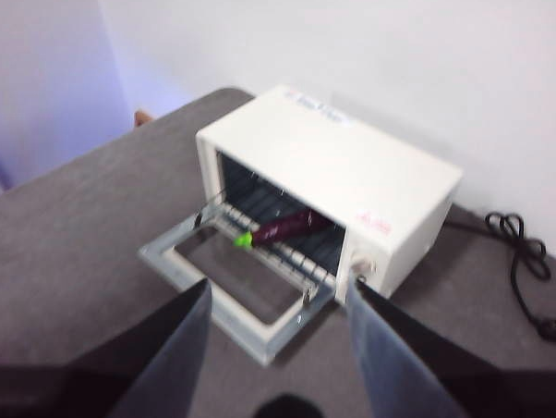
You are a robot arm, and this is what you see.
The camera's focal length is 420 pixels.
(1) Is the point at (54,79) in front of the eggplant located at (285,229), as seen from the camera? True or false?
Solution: false
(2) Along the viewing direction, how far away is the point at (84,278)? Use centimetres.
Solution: roughly 70.0 centimetres
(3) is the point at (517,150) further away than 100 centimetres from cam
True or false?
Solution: false
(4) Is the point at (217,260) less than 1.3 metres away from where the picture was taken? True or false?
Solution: true
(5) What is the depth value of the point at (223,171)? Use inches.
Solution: roughly 28.4 inches
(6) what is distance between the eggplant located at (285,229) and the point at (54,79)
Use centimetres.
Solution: roughly 116.1 centimetres
